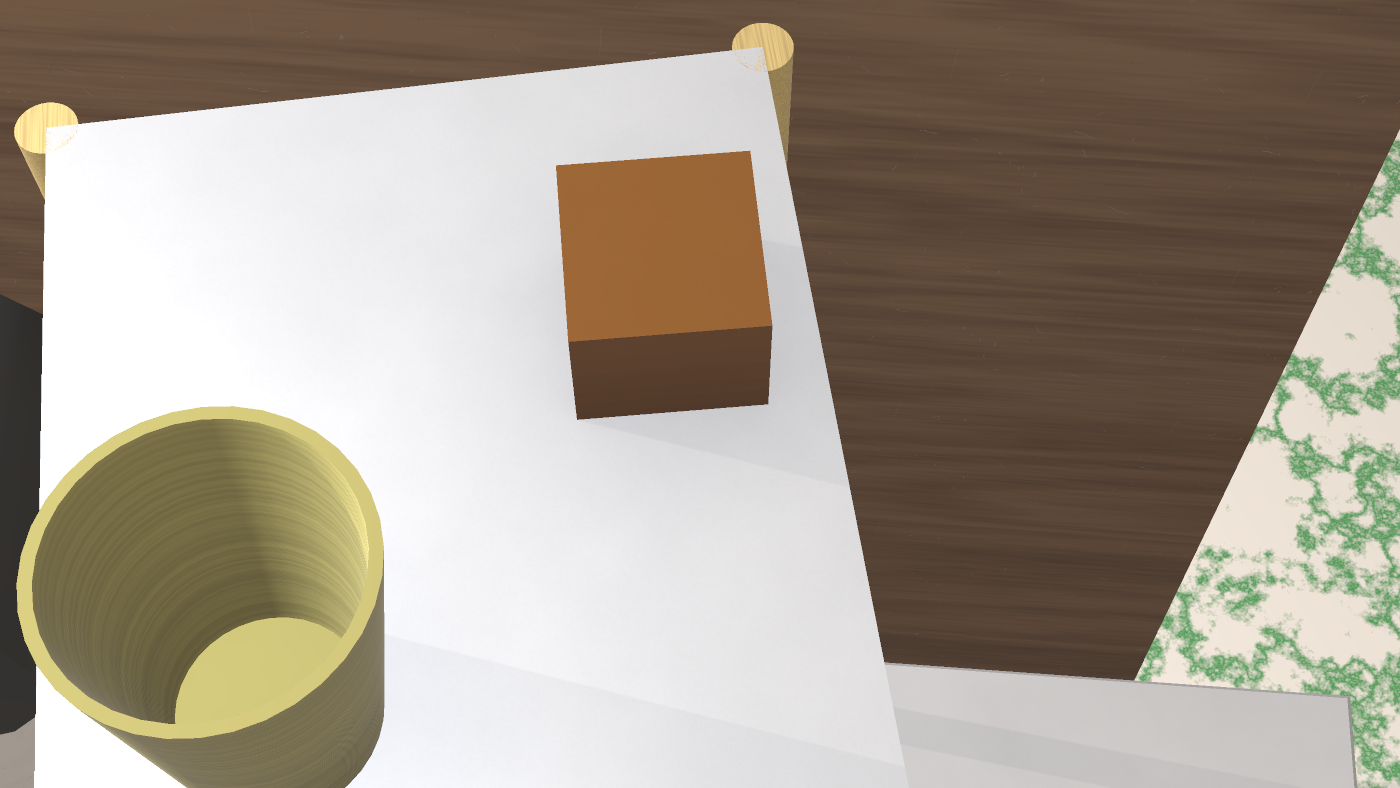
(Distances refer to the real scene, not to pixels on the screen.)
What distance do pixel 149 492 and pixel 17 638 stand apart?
18.0 centimetres

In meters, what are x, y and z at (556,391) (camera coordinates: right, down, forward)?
(-0.036, -0.001, 0.527)

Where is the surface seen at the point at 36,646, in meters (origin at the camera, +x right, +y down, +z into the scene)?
(-0.129, 0.049, 0.405)

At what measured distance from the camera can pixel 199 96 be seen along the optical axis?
108.3cm

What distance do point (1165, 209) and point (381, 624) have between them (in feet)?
2.476

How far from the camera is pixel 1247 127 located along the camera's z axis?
3.400ft

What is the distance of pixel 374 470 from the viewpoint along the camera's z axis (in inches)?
20.33

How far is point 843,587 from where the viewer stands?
0.501 m

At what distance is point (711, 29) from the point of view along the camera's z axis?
1003 millimetres

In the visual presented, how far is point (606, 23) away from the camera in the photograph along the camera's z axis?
1005 millimetres

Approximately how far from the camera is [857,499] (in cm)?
142.6

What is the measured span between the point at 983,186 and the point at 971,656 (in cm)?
64.1

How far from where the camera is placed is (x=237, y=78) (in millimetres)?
1067

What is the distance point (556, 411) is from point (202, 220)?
0.369 ft

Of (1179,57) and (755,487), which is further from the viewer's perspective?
(1179,57)

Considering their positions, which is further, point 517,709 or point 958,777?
point 958,777

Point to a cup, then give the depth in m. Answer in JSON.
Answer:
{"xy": [215, 599], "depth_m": 0.480}

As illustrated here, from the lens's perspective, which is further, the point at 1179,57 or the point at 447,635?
the point at 1179,57
